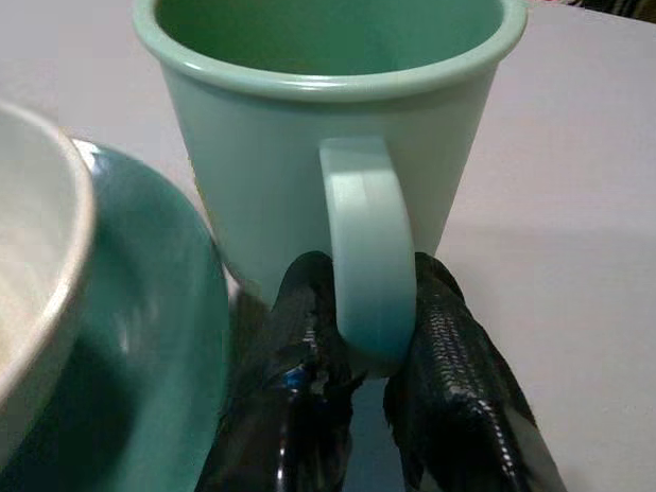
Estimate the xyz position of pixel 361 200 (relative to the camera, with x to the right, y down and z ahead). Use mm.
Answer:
(5, -7, 66)

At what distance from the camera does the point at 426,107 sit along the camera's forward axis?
75 millimetres

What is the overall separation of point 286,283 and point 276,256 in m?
0.032

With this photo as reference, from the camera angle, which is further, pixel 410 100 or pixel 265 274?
pixel 265 274

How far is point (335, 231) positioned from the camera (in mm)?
65

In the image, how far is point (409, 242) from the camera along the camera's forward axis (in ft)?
0.214

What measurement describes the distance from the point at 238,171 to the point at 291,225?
0.053 feet

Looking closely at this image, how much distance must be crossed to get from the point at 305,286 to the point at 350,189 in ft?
0.056

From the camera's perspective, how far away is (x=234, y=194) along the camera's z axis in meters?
0.095

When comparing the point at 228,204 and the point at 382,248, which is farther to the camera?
the point at 228,204

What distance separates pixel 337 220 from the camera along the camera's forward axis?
6.5cm

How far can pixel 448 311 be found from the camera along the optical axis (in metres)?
0.065

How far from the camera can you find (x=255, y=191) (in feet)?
0.296

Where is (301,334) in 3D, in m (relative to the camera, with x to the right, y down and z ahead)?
(-0.004, 0.012, 0.061)

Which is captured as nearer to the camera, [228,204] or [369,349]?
[369,349]

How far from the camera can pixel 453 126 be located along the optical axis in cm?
8.3

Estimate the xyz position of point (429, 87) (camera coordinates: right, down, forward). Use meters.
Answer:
(0.017, -0.026, 0.071)

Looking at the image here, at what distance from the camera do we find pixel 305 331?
6.1 cm

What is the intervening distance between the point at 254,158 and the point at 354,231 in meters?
0.030
